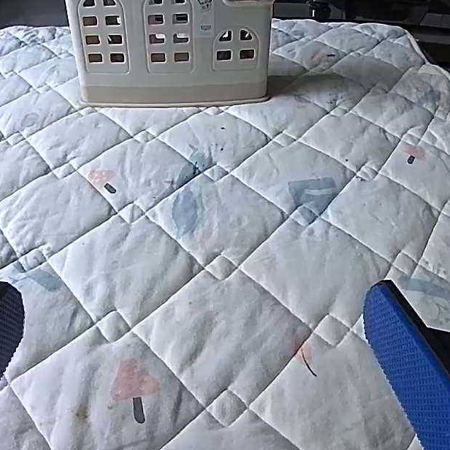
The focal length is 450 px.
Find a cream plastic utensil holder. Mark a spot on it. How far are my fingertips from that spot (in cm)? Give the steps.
Where the fingertips would meet: pixel (193, 288), depth ≈ 12.9 cm
Cream plastic utensil holder: pixel (161, 28), depth ≈ 39.2 cm
Ahead = object depth − fingertip depth = 39.2 − 12.9 = 26.3 cm
Right of the fingertips ≈ -2.7 cm
Down from the fingertips ≈ -15.9 cm
Total distance = √(ahead² + right² + down²) = √(26.3² + (-2.7)² + (-15.9)²) = 30.9 cm
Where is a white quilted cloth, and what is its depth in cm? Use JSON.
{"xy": [193, 261], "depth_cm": 28.1}
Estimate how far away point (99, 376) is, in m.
0.215
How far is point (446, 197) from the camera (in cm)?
31.8
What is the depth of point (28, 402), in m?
0.201
